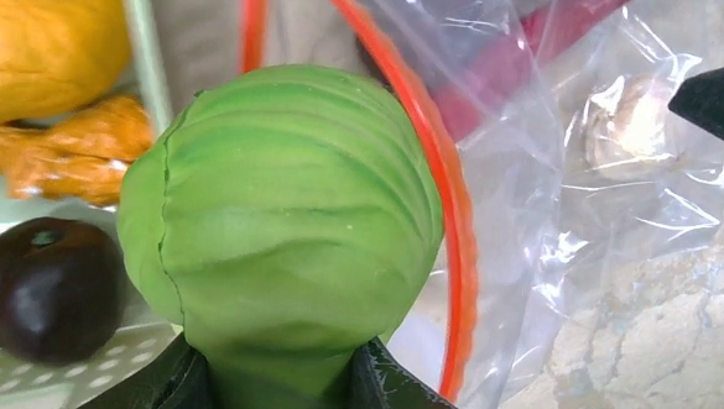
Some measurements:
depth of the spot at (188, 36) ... 25cm
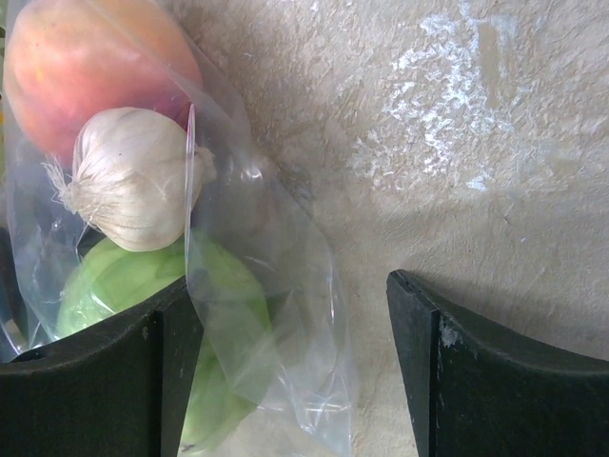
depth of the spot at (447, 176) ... 13cm
